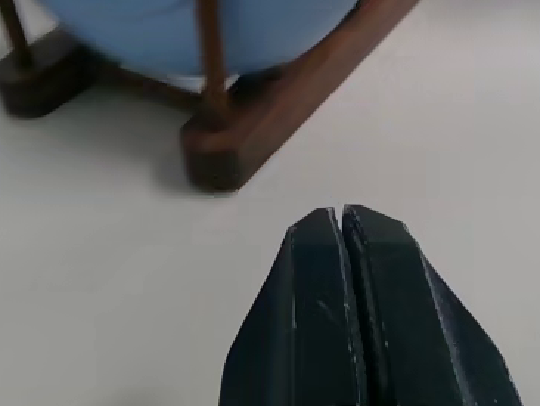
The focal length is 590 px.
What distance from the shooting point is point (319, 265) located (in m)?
0.076

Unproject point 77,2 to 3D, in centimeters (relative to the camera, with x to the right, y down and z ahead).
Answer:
(-6.8, -7.1, 20.3)

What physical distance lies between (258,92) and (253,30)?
3.7 centimetres

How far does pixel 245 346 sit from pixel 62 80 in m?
0.205

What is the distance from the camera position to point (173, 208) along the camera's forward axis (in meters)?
0.205

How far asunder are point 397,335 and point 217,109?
5.59 inches

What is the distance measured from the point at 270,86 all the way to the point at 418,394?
0.175 m

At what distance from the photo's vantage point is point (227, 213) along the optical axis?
0.665 ft

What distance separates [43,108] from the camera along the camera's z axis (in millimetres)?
241

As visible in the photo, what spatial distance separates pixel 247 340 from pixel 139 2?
151 mm

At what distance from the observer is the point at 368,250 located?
7.7 cm

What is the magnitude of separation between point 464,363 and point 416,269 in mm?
14

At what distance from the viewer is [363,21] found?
262 mm

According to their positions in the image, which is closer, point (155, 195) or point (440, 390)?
point (440, 390)

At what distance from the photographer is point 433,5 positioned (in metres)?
0.308

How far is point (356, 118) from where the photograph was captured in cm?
23.9

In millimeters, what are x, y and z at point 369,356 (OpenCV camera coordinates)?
(11, 17, 64)

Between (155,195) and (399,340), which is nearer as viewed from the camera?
(399,340)

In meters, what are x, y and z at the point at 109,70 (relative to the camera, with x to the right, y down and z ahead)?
(-0.070, -0.059, 0.255)

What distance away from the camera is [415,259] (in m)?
0.075
